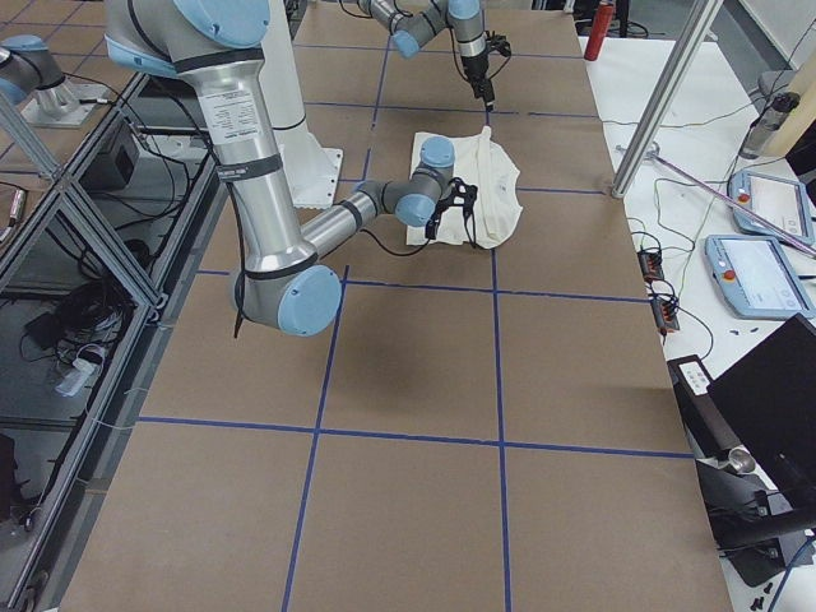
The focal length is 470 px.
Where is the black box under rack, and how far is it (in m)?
(111, 168), 2.414 m
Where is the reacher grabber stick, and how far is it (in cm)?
(654, 153), 169.2 cm
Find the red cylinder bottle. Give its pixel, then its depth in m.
(603, 19), 1.962 m
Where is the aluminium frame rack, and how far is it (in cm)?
(121, 195), 245.2 cm
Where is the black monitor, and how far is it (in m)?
(763, 409), 0.883 m
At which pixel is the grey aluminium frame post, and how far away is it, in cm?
(659, 110), 118.5 cm
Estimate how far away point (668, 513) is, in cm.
92.5
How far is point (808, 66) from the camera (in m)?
1.50
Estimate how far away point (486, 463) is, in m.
0.98
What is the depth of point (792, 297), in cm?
131.9
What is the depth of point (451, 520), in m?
0.92
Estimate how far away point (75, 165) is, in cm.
160.3
